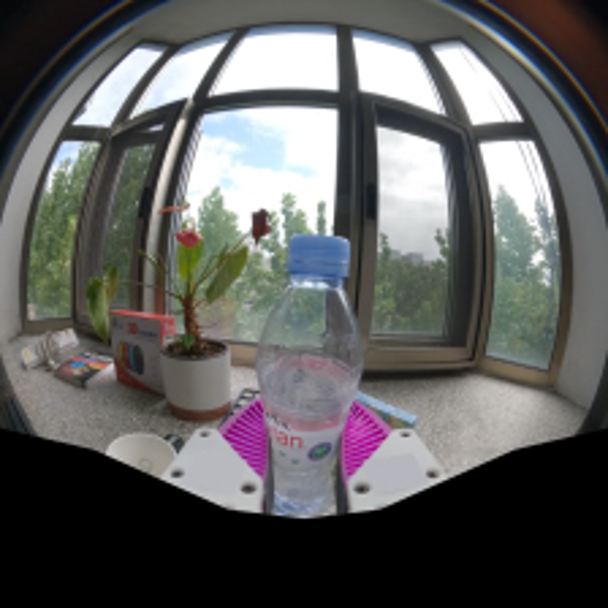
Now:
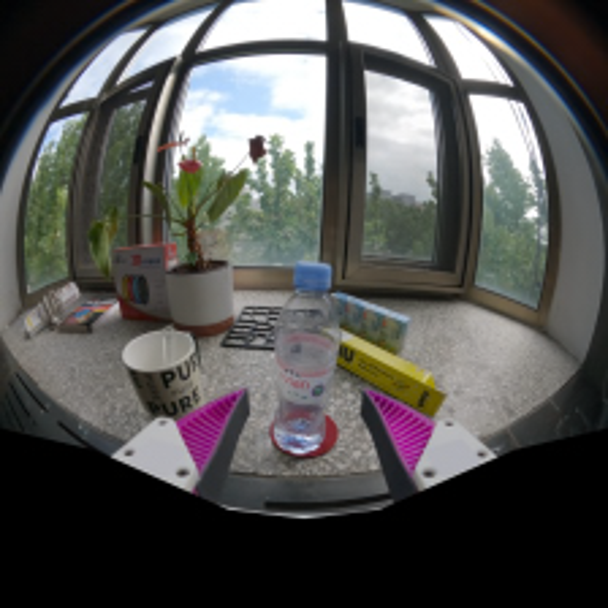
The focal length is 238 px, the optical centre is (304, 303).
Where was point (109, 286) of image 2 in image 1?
[110, 339]
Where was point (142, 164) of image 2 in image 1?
[147, 218]
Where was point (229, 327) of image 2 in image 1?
[225, 412]
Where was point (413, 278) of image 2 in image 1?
[423, 356]
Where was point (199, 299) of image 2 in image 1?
[193, 386]
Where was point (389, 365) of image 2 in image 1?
hidden
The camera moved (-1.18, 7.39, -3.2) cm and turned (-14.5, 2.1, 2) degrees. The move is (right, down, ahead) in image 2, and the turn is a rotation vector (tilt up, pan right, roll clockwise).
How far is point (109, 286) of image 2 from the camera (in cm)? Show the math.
Match in image 1: (110, 339)
Lens distortion: too large to triangulate
Depth ~ 78.3 cm
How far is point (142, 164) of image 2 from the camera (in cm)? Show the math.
Match in image 1: (147, 218)
Lens distortion: too large to triangulate
Depth ~ 60.8 cm
